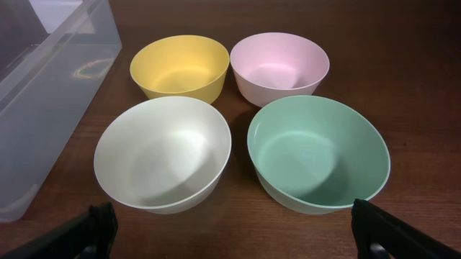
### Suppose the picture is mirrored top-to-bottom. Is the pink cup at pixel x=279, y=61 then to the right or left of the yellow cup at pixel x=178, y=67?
Right.

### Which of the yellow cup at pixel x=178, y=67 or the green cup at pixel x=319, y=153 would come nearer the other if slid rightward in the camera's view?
The yellow cup.

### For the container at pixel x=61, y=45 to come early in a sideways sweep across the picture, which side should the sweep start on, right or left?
Left.

